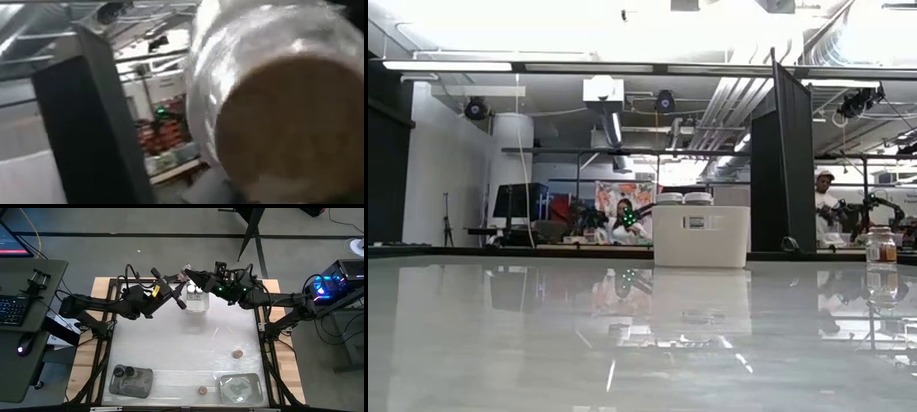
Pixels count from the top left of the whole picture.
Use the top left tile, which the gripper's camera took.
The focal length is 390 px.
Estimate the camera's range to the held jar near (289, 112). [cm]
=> 6.4 cm.
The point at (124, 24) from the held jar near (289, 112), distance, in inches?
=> 195.8 in.
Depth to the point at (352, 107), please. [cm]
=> 6.3 cm.
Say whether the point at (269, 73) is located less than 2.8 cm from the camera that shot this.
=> No.
